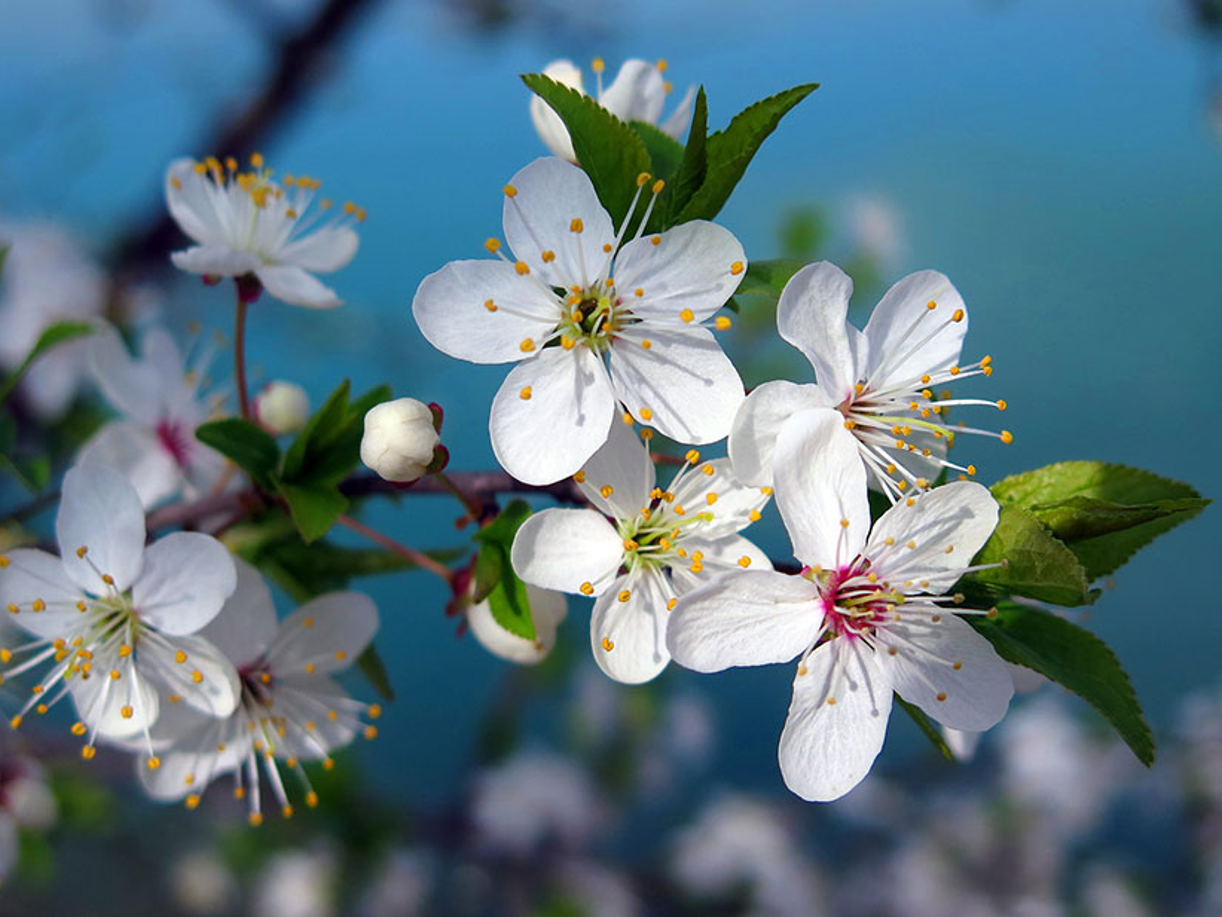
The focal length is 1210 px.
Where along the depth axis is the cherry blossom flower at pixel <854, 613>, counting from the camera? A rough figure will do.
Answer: 83 mm.
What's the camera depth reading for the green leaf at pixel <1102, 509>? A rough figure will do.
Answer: 80 mm.
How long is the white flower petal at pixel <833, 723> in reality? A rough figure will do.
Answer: 11 mm.
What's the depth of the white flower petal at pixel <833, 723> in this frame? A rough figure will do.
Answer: 83 mm.
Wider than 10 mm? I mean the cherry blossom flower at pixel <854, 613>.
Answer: Yes.
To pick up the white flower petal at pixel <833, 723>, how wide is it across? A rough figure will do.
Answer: 7 mm.
